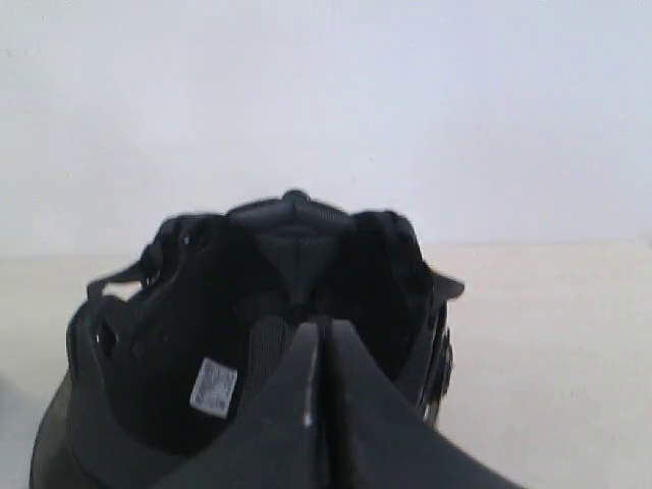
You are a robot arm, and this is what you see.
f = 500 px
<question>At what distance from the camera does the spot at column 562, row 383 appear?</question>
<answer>Roughly 43.1 centimetres.</answer>
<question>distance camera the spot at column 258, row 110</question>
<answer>About 56.8 centimetres from the camera.</answer>
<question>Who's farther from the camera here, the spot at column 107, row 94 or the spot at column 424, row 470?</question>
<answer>My answer is the spot at column 107, row 94.</answer>
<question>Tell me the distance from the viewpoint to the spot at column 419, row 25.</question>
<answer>Looks like 53.0 centimetres.</answer>
